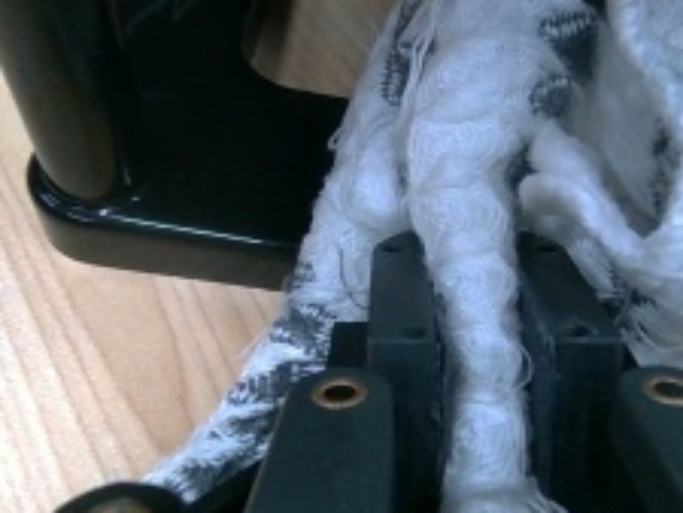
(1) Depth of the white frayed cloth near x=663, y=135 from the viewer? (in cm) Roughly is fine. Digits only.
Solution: 9
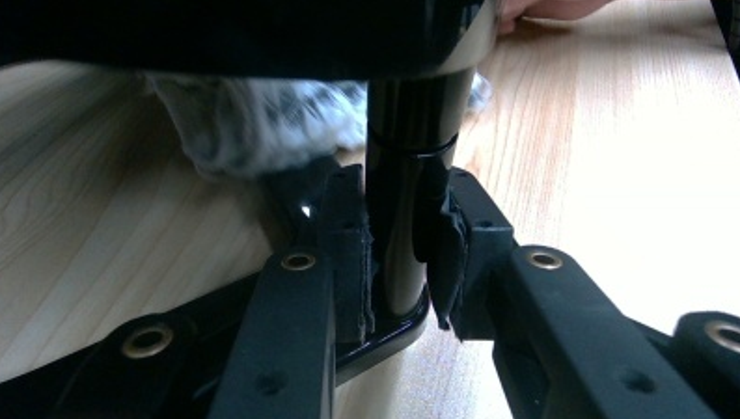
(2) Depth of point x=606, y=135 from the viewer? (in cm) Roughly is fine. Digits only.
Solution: 19
